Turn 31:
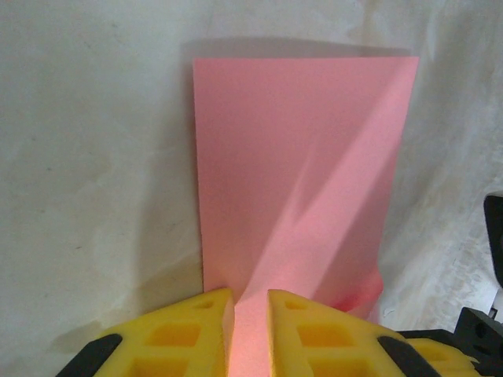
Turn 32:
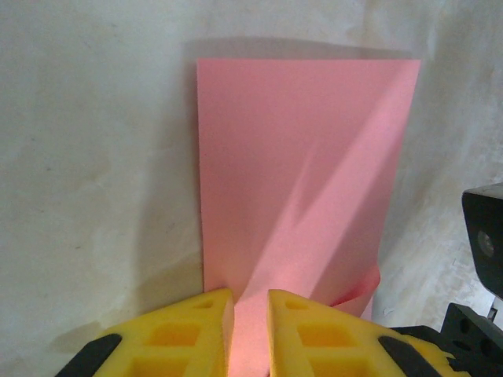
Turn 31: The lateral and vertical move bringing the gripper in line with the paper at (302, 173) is 0.7 in right and 1.3 in up.
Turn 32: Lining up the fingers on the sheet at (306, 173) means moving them 0.7 in right and 1.3 in up.
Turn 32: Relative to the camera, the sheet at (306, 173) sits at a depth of 3.8 in.
